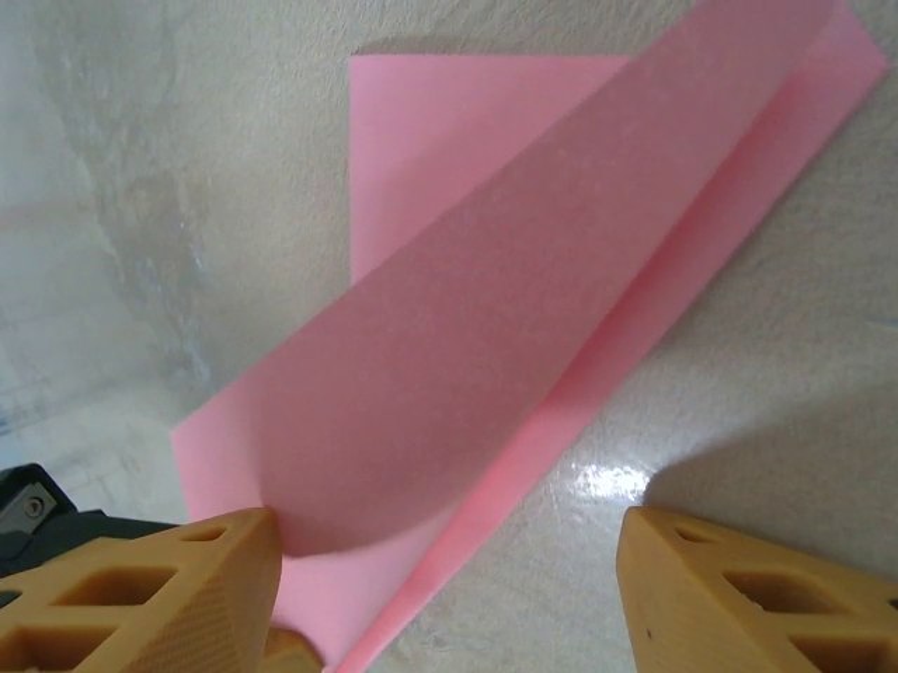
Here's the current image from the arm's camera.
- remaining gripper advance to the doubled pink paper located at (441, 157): 31 mm
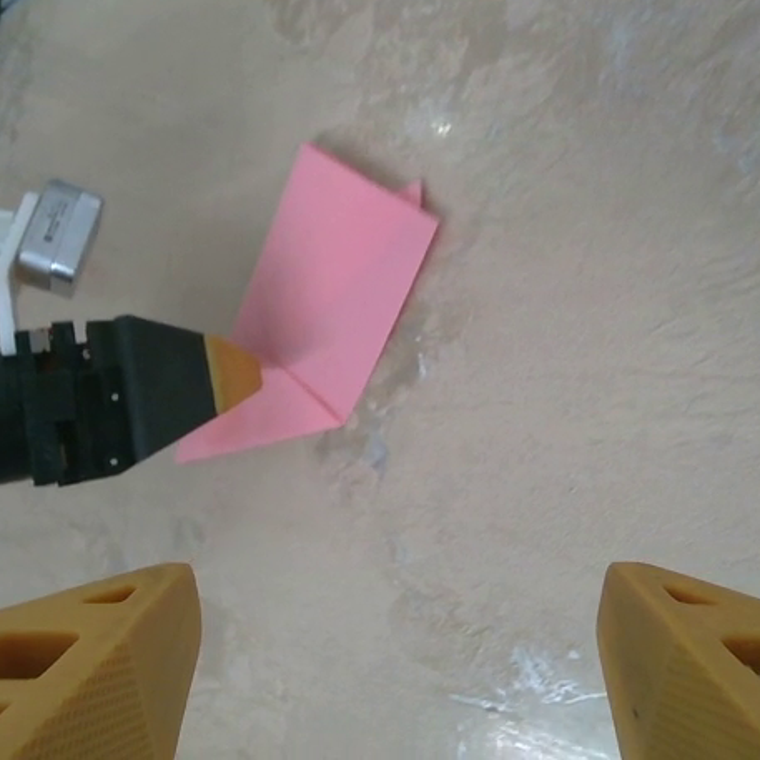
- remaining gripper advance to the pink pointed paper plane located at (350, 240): 231 mm
